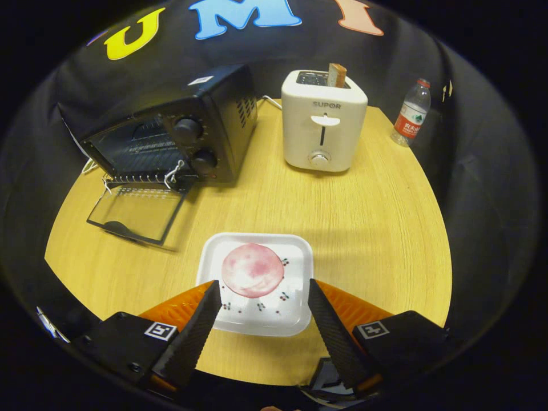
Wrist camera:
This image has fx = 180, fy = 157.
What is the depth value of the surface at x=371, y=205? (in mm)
285
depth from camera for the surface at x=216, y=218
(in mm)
288
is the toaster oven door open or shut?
Open
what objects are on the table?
Toaster oven, toaster, bottle, plate with a pink round item
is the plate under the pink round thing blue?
No, it's white
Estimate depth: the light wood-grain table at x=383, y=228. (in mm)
259
